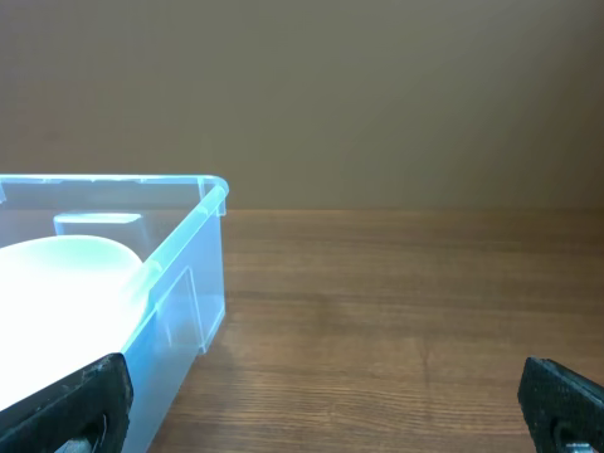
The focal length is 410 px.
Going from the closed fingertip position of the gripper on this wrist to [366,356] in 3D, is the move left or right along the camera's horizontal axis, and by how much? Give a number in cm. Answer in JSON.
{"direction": "right", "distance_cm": 4.9}

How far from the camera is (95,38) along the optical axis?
0.562m

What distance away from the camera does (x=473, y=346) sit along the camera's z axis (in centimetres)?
35.3

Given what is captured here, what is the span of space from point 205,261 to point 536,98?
485mm

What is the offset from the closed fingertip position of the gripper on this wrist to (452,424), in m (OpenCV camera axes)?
(0.101, 0.109, 0.191)

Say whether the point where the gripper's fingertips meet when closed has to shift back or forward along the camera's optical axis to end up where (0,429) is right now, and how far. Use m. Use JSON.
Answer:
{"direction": "back", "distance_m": 0.031}

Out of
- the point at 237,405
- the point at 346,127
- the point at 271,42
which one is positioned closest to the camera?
the point at 237,405

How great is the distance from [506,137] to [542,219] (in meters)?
0.132

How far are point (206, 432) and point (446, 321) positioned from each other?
23.2 cm

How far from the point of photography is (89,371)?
8.4cm

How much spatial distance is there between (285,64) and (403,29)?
6.31 inches

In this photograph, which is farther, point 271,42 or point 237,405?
point 271,42

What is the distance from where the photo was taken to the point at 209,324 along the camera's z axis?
1.248 ft

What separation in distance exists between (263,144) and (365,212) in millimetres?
184

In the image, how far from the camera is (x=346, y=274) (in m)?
0.470

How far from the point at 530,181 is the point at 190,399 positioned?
1.779 feet

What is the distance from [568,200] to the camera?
1.946 feet

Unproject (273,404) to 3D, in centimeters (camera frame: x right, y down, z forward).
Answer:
(-2.1, 13.6, 31.5)

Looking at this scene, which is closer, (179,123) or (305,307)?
(305,307)

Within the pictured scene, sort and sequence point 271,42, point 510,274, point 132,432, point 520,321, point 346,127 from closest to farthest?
point 132,432 < point 520,321 < point 510,274 < point 271,42 < point 346,127

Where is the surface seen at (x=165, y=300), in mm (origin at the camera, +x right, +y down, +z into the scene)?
(-87, 47, 271)

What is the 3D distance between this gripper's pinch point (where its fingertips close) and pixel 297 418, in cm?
23.3

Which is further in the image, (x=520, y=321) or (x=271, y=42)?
(x=271, y=42)

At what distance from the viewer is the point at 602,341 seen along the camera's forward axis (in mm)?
345

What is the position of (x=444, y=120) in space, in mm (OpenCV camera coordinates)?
(201, -150, 558)

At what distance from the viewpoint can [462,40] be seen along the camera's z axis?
50.6 centimetres

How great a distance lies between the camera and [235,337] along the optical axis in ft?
1.269
